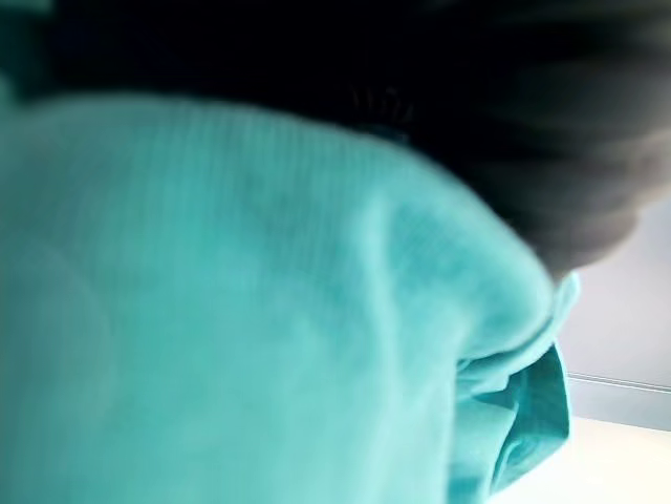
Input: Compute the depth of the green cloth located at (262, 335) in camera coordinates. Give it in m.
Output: 0.052 m
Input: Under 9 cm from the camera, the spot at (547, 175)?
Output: yes
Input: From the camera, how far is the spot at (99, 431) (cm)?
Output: 4.3 cm
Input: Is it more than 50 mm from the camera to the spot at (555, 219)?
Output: yes
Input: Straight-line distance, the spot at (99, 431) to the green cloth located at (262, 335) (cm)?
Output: 2.4 cm
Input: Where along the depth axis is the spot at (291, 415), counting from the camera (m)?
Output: 0.052 m
